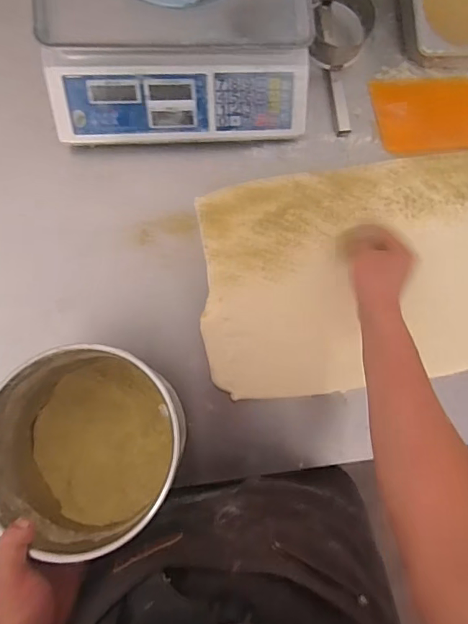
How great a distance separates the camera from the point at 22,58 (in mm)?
650

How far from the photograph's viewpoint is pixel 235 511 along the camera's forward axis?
55.2 centimetres

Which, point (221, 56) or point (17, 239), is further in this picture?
point (17, 239)

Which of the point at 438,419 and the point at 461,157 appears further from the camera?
the point at 461,157

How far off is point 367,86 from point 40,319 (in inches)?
23.81

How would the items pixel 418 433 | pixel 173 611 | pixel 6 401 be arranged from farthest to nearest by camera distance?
pixel 6 401
pixel 418 433
pixel 173 611

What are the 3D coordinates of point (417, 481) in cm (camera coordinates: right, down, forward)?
(16.7, 15.1, 43.7)

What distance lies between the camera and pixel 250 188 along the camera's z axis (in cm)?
67.6

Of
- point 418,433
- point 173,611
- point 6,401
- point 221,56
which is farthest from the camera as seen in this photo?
point 221,56

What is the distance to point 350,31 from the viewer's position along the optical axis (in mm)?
683

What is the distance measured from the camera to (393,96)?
68.4 cm

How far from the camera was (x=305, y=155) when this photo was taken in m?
0.70

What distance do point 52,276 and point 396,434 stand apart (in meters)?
0.53

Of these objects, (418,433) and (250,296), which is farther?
(250,296)

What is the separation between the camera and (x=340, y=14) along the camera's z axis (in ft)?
2.22

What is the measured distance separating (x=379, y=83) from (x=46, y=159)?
508 millimetres

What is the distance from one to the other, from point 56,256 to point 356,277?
44.2 cm

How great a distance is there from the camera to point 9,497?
1.736 ft

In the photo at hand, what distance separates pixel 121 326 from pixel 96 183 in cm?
22.6

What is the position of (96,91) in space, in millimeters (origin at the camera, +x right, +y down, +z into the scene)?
(-174, -283, 601)

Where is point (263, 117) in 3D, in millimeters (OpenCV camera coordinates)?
(41, -272, 640)

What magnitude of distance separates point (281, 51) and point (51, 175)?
37.1 centimetres

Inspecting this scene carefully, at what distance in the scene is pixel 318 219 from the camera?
0.68 meters
